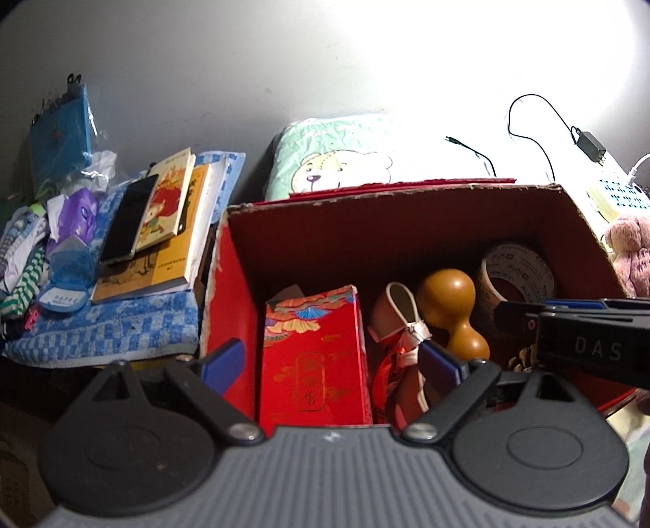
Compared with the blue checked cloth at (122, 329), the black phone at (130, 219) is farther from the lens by 0.058 metres.
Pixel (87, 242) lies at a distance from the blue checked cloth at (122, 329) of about 0.240 metres.
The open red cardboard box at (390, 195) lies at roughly 0.212 metres from the camera.
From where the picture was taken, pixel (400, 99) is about 0.522 metres away.
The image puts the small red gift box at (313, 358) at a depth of 0.222 metres.
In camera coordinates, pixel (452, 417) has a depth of 0.065 metres.
